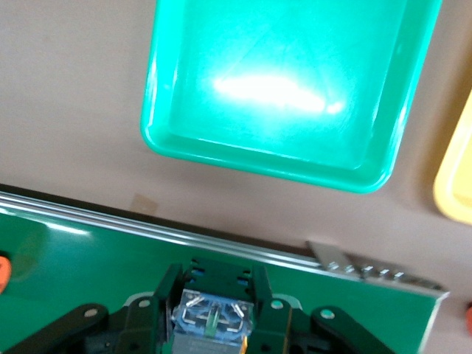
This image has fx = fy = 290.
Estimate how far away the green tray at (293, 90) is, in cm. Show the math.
Real size ~ 25.2 cm
Edges: (149, 60), (412, 98)
Size in pixels = sqrt((412 - 149)**2 + (98 - 60)**2) = 266 px
Distance from the camera = focal length * real size / size in pixels = 290 * 25.2 / 266 = 27.5 cm
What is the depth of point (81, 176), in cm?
31.9
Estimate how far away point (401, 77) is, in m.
0.27
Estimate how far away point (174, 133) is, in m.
0.30
